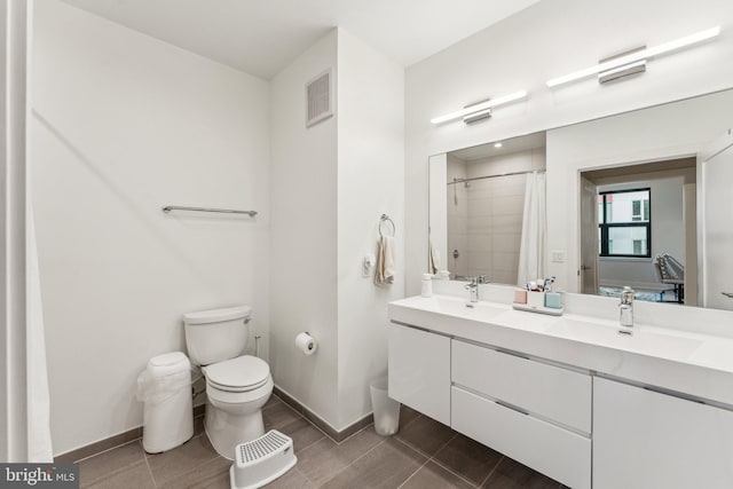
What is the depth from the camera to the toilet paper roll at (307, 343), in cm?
208.6
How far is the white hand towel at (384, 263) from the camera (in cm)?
215.8
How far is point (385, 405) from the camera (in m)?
2.021
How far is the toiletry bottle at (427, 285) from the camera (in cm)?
222.5
